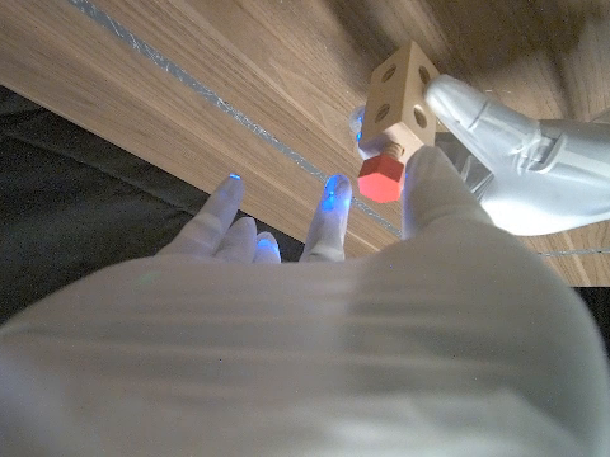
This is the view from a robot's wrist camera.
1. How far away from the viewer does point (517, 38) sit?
Maybe 24.2 centimeters.
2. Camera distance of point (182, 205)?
The camera is 56.4 centimeters from point (182, 205).
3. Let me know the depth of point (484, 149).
Estimated at 17.7 centimeters.
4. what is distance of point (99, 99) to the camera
Around 38.7 centimeters.
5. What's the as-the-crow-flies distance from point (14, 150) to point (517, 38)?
approx 62.9 centimeters
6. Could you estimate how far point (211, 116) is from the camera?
Around 38.2 centimeters.
